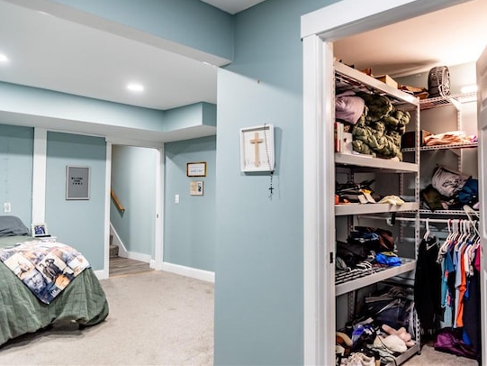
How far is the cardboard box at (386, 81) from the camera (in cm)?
274.9
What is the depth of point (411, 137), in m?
3.273
